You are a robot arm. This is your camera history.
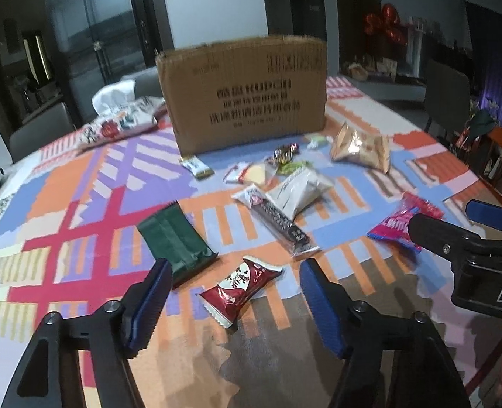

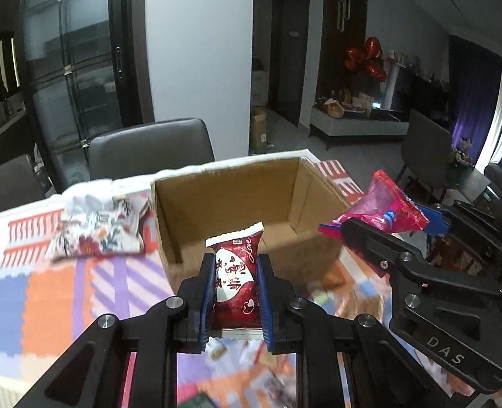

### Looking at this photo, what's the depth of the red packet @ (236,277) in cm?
10.6 cm

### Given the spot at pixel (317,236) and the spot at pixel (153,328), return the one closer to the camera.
the spot at pixel (153,328)

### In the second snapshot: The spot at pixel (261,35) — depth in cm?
285.6 cm

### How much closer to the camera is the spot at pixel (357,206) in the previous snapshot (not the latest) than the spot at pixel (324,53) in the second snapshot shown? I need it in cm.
174.3 cm

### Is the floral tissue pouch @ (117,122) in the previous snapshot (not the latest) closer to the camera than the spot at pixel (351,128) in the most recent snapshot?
yes

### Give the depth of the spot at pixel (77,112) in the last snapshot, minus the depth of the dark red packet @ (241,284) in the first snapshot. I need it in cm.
85.4 cm

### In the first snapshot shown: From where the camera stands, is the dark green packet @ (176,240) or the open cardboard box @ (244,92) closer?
the dark green packet

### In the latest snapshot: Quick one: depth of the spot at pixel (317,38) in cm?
193.6 cm

